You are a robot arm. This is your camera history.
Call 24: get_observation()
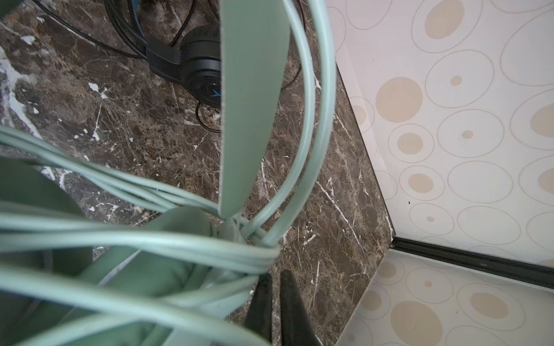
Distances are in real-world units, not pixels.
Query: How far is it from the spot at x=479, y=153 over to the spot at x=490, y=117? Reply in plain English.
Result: The actual distance between the spot at x=479, y=153 and the spot at x=490, y=117 is close to 2.9 in.
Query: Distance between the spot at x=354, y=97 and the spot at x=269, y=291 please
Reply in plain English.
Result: The spot at x=269, y=291 lies at a distance from the spot at x=354, y=97 of about 22.6 in.
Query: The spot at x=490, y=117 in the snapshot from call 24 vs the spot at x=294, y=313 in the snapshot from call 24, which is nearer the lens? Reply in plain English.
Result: Looking at the spot at x=490, y=117 in the snapshot from call 24 and the spot at x=294, y=313 in the snapshot from call 24, the camera sits closer to the spot at x=294, y=313 in the snapshot from call 24.
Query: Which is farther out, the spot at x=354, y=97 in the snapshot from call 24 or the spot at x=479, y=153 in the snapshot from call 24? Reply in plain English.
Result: Of the spot at x=354, y=97 in the snapshot from call 24 and the spot at x=479, y=153 in the snapshot from call 24, the one sitting further away is the spot at x=354, y=97 in the snapshot from call 24.
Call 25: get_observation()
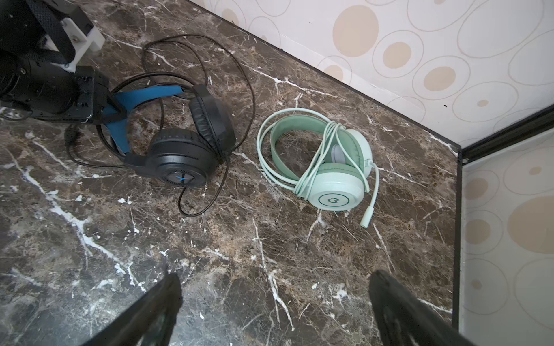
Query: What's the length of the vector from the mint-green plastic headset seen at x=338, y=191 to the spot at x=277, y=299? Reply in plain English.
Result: The vector from the mint-green plastic headset seen at x=338, y=191 to the spot at x=277, y=299 has a length of 7.4 in.
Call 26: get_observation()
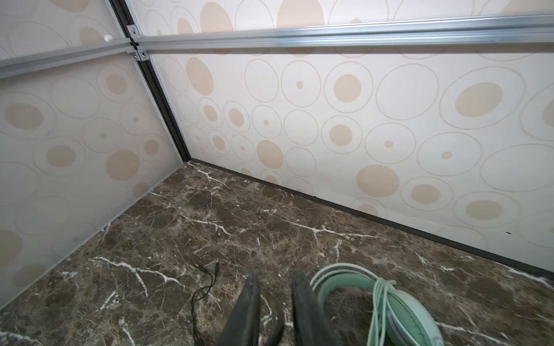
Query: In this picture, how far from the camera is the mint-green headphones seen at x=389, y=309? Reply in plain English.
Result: Seen from the camera, the mint-green headphones seen at x=389, y=309 lie at a depth of 12.7 in.
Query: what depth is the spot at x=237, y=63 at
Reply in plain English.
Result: From the lens, the spot at x=237, y=63 is about 20.5 in away.
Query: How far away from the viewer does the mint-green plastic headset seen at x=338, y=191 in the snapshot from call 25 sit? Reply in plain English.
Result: Relative to the camera, the mint-green plastic headset seen at x=338, y=191 in the snapshot from call 25 sits at a depth of 12.1 in.
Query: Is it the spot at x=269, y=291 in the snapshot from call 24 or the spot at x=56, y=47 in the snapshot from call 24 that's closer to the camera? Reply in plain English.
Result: Comparing the spot at x=269, y=291 in the snapshot from call 24 with the spot at x=56, y=47 in the snapshot from call 24, the nearer to the camera is the spot at x=269, y=291 in the snapshot from call 24.
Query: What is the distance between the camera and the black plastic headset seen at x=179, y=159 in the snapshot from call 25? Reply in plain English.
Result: Measured from the camera, the black plastic headset seen at x=179, y=159 in the snapshot from call 25 is 9.7 in away.
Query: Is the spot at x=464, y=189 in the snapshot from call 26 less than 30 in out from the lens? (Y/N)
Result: Y
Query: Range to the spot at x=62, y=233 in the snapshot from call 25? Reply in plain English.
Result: Measured from the camera, the spot at x=62, y=233 in the snapshot from call 25 is 11.6 in away.
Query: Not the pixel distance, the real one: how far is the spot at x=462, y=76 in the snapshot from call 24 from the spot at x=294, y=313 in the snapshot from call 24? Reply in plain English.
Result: Measured in 3D, the distance from the spot at x=462, y=76 in the snapshot from call 24 to the spot at x=294, y=313 in the snapshot from call 24 is 20.9 in.
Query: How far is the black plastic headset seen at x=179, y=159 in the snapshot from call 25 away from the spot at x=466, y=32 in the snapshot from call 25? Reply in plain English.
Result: The vector from the black plastic headset seen at x=179, y=159 in the snapshot from call 25 to the spot at x=466, y=32 in the snapshot from call 25 has a length of 21.9 in.
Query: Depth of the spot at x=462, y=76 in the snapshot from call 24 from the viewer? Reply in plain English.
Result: The spot at x=462, y=76 in the snapshot from call 24 lies at roughly 15.1 in from the camera.
